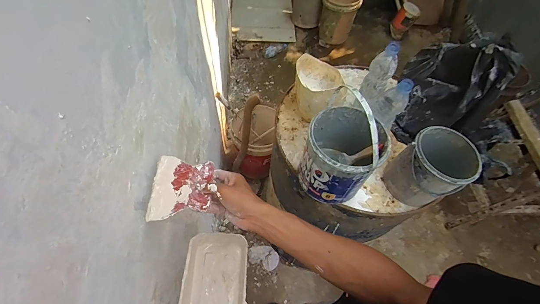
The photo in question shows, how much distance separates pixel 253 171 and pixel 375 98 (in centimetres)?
107.9

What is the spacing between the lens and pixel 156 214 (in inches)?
17.57

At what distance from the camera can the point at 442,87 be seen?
81.7 centimetres

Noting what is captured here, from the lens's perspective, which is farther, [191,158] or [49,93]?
[191,158]

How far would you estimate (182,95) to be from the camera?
0.79 m

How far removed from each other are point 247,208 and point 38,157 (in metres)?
0.27

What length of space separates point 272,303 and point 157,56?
1.33 m

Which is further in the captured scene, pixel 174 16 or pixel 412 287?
pixel 174 16

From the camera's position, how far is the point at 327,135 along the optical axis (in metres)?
0.79

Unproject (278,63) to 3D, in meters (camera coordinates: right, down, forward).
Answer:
(0.074, -0.814, 2.568)

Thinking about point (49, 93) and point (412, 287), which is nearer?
point (49, 93)

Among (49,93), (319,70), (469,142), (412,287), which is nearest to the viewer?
(49,93)

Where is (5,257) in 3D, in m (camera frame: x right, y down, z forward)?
(-0.209, 0.083, 0.207)

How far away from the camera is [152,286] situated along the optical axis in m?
0.54

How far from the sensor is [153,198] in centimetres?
46.3

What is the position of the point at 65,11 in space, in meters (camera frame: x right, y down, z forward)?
(-0.214, -0.146, 0.281)

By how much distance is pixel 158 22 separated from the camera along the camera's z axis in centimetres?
57.9

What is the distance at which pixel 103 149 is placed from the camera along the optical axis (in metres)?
0.35

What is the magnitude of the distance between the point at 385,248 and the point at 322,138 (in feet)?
4.09

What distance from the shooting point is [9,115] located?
0.696 feet

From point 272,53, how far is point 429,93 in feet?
6.44

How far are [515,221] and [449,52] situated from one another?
175.9 centimetres

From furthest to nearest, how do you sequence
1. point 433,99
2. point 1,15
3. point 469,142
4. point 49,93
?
point 433,99 → point 469,142 → point 49,93 → point 1,15
